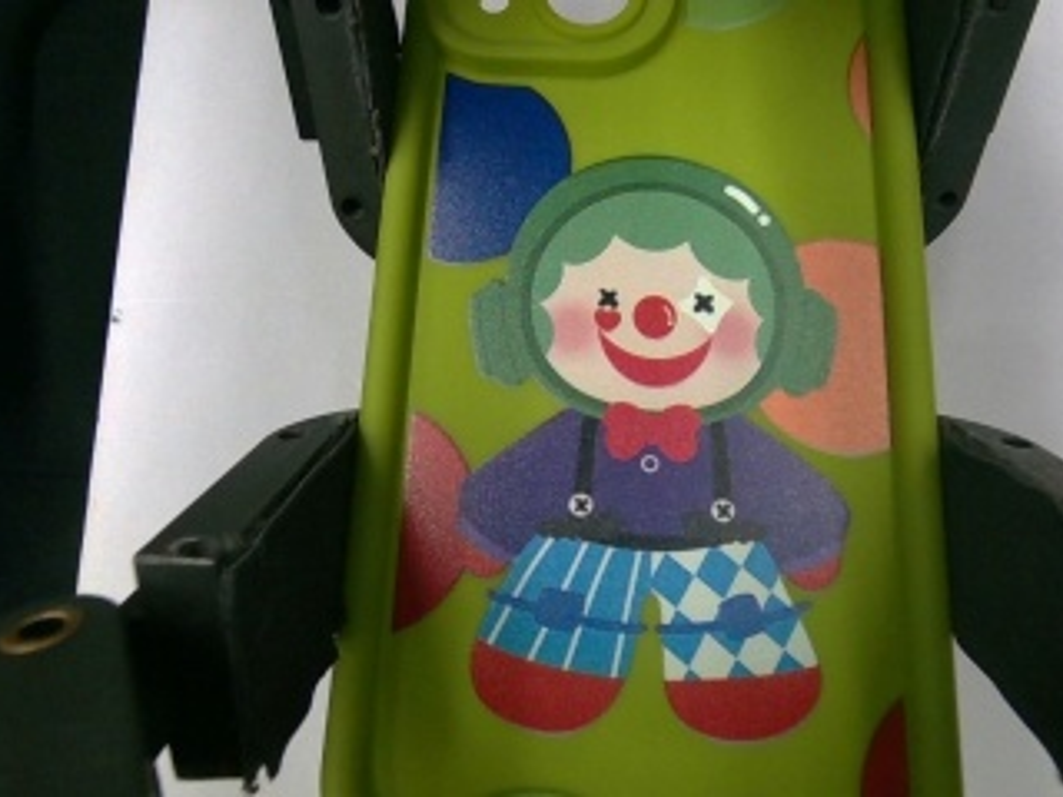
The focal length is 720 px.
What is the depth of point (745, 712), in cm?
7.8
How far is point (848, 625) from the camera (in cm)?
7.9
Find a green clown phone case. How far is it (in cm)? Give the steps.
Position in the image: (649, 622)
Edge pixels: (367, 398), (931, 398)
Span in pixels = 931 - 367 = 564 px
Physical span ≈ 6.5 cm
Depth = focal length · physical span / span in pixels = 720 · 6.5 / 564 = 8.3 cm
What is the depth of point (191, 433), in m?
0.17
